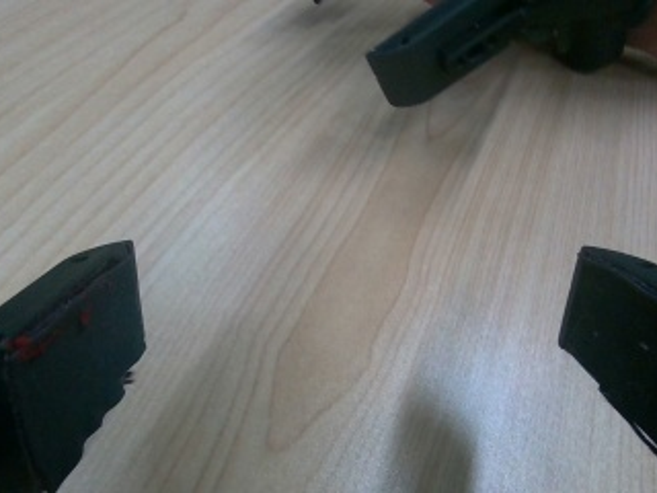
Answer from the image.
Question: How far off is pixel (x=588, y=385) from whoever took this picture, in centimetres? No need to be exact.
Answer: approximately 13 cm

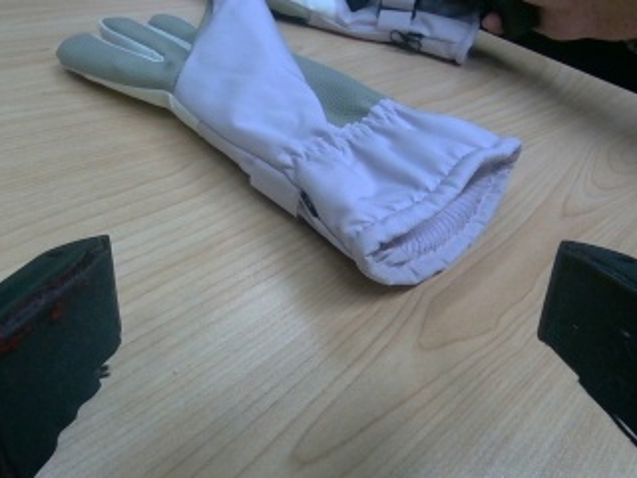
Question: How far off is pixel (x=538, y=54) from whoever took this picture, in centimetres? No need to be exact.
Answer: approximately 42 cm

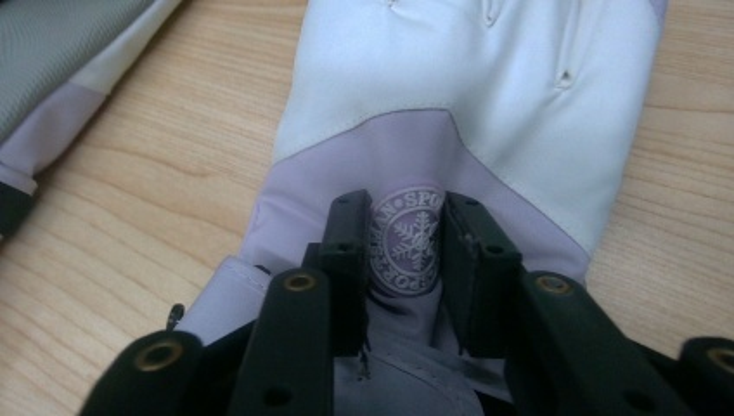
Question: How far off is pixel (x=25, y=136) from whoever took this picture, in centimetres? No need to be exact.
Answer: approximately 13 cm

